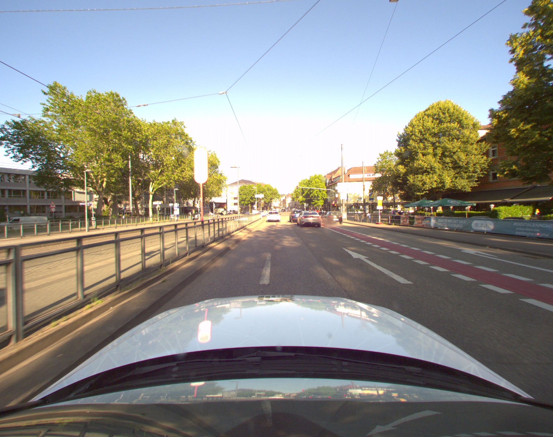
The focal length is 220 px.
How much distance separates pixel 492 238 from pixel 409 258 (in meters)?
6.94

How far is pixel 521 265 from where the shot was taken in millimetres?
6228

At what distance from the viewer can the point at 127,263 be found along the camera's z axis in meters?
5.62

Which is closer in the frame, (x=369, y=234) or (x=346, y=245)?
(x=346, y=245)

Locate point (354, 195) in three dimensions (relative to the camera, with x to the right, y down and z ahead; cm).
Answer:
(2757, -811, 7941)

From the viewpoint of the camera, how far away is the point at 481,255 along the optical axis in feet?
25.0

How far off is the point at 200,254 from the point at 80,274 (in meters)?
4.23

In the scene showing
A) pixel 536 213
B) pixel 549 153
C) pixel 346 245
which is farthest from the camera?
pixel 536 213

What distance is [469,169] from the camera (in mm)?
32148

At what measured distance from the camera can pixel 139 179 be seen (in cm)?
4998

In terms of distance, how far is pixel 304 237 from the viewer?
41.8 ft

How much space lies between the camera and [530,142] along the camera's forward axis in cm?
1343

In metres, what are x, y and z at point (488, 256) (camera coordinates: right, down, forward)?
(6.80, 1.21, 7.38)

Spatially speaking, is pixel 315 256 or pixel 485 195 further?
pixel 485 195

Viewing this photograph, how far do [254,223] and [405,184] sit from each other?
2865 cm

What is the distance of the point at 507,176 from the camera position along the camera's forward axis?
1389 centimetres

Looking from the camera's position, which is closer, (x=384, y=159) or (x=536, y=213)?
(x=536, y=213)

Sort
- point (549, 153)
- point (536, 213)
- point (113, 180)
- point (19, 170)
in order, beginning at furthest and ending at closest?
point (19, 170) > point (113, 180) > point (536, 213) > point (549, 153)

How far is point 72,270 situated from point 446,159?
138ft

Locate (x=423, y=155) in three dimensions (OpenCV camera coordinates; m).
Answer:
(21.90, -9.31, 33.58)

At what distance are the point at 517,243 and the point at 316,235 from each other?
27.7 ft

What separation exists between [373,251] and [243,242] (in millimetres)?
5702

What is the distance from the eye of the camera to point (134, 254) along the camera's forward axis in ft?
22.0
